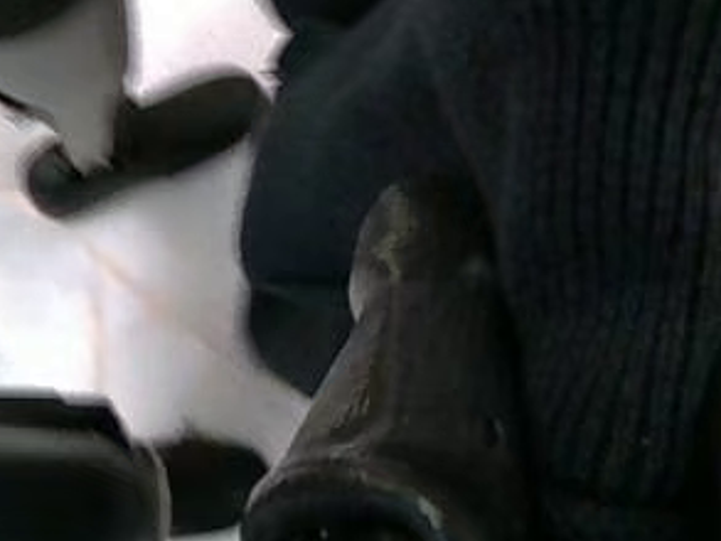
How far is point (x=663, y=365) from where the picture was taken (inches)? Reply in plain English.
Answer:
Along the camera's viewing axis, point (x=663, y=365) is 2.4 in out.
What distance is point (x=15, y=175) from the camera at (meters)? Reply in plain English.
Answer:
Looking through the camera, point (x=15, y=175) is about 0.780 m away.
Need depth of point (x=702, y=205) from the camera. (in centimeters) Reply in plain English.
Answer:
In camera coordinates, point (x=702, y=205) has a depth of 6.0 cm.
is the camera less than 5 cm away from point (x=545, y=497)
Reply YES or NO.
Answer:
NO
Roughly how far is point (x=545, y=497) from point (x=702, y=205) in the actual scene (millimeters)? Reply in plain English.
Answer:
From point (x=545, y=497) to point (x=702, y=205) it is 20 mm.
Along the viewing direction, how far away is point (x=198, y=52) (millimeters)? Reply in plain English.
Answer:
Point (x=198, y=52) appears at a camera distance of 786 mm.
